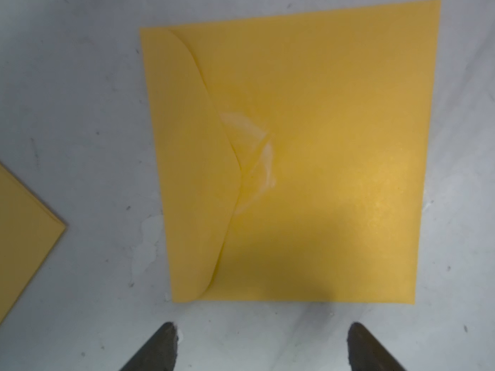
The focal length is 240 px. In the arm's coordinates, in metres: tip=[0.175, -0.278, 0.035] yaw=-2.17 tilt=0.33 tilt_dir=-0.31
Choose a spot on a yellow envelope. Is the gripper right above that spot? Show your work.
Yellow envelope: at (290, 103)
Spot straight below the gripper: (268, 309)
Offset right in the picture ≈ 0.010 m
Offset up in the picture ≈ 0.085 m
Picture right, in the arm's axes = (cos(yaw), sin(yaw)) = (cos(-2.17), sin(-2.17)) = (-0.564, -0.826)
Picture up, in the arm's axes = (-sin(yaw), cos(yaw)) = (0.826, -0.564)
Move = offset right * picture right + offset up * picture up = 0.010 * (-0.564, -0.826) + 0.085 * (0.826, -0.564) = (0.065, -0.056) m
Target = tip + move = (0.175, -0.278) + (0.065, -0.056) = (0.240, -0.334) m
Distance to move = sqrt(0.065^2 + (-0.056)^2) = 0.086 m
Lined up (within 0.02 m)? 0.086 >= 0.02, so no
